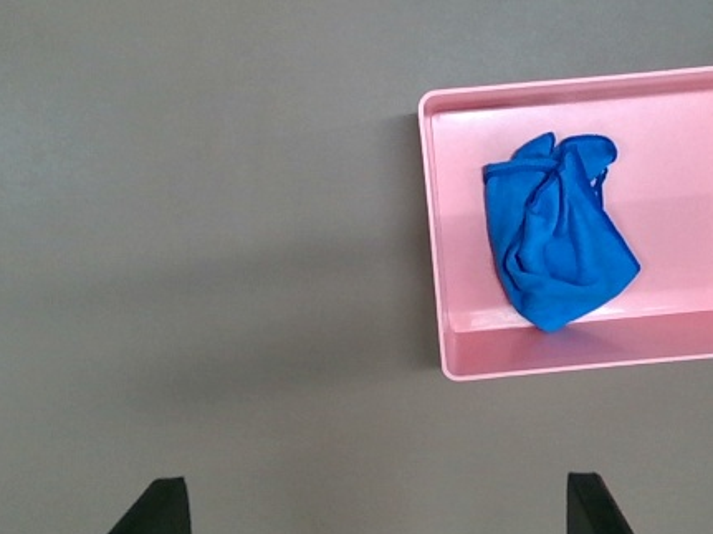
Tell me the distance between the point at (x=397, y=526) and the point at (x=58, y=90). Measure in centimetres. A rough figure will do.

55

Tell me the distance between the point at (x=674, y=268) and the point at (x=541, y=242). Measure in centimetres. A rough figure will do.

14

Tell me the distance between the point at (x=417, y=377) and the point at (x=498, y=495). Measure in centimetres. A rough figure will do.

16

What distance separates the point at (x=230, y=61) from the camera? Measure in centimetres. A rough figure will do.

61

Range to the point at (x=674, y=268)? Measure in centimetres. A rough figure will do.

60

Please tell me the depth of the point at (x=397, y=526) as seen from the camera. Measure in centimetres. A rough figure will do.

69

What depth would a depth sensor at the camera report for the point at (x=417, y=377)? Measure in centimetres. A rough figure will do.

65

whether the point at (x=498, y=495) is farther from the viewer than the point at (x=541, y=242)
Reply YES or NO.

YES.

